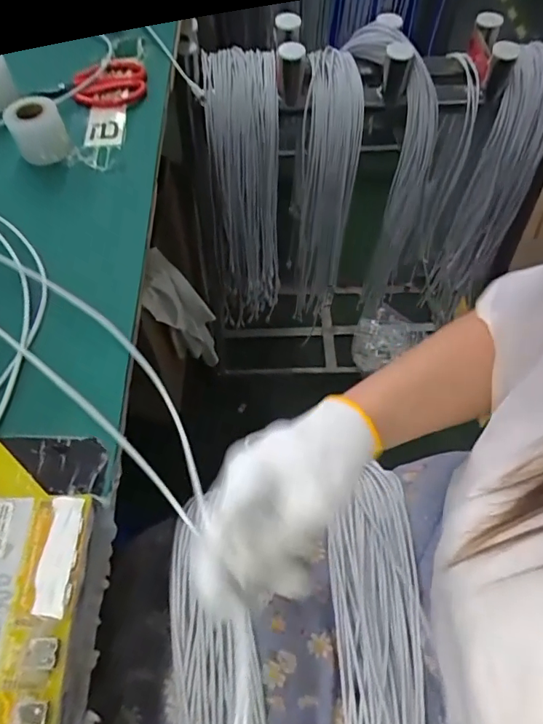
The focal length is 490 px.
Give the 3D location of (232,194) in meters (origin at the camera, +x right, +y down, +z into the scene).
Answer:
(-0.059, -0.254, 0.749)

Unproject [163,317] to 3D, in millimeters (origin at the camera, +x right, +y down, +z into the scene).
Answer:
(-186, -77, 847)

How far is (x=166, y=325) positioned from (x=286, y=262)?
14.39 inches

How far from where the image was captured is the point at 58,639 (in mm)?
248

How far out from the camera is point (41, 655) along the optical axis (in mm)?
239

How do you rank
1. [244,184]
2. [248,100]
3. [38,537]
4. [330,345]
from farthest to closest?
1. [330,345]
2. [244,184]
3. [248,100]
4. [38,537]

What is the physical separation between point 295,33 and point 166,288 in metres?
0.408

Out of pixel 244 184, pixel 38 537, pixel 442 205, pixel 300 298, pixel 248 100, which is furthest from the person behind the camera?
pixel 300 298

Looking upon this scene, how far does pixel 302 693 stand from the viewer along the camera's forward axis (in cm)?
39.0

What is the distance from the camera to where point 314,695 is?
39.0 cm

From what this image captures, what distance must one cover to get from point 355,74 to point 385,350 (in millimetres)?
651

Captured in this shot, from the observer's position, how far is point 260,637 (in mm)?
402

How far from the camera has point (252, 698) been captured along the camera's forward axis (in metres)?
0.375

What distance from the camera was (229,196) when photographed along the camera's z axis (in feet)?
2.467

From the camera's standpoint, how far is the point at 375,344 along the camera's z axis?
116.6 centimetres

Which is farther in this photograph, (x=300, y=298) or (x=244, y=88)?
(x=300, y=298)

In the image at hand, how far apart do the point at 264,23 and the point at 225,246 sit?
0.455 m

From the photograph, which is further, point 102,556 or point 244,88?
point 244,88

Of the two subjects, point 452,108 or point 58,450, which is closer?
point 58,450

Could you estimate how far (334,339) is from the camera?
1.215 m

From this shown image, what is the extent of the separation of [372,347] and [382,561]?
788 millimetres

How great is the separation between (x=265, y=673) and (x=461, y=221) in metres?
0.706

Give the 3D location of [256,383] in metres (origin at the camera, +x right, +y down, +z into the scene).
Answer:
(-0.035, 0.051, 1.159)
